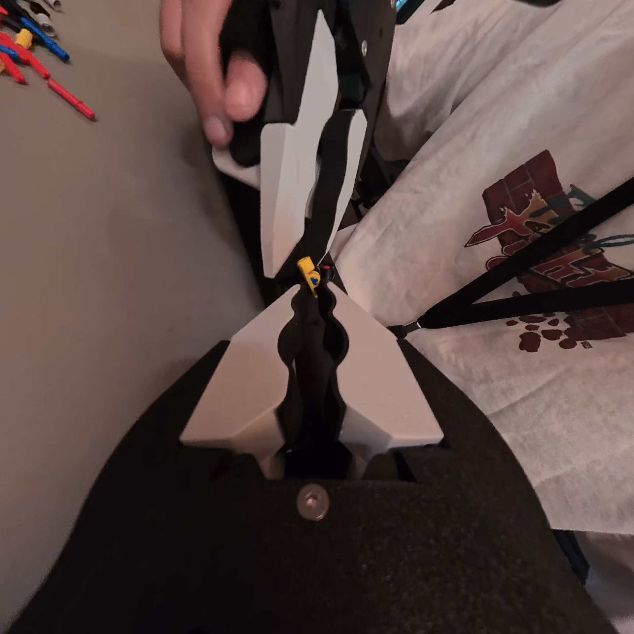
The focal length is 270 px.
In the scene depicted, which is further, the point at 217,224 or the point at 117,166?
the point at 217,224

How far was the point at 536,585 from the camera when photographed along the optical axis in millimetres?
40

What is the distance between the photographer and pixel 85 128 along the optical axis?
0.163 metres

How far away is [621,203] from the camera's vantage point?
6.87 inches

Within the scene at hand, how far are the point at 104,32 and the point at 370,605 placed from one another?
37.2 cm

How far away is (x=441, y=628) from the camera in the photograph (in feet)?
0.121

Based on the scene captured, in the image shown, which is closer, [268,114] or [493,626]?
[493,626]

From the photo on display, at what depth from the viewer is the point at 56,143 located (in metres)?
0.146

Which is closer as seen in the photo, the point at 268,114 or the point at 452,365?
the point at 268,114

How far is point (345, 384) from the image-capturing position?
0.079m

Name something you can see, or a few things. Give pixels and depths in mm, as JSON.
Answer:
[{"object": "small lego sub-assembly", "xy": [308, 274], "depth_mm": 136}]

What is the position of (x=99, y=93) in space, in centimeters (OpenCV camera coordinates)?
(-15.0, -15.5, 18.4)

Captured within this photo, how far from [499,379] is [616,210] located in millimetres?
135

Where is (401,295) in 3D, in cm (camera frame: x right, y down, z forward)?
(8.6, -2.2, 27.3)

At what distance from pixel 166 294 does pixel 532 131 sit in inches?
11.78

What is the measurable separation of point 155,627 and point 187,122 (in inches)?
12.32

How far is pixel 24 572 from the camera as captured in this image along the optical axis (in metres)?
0.080

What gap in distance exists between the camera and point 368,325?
104mm
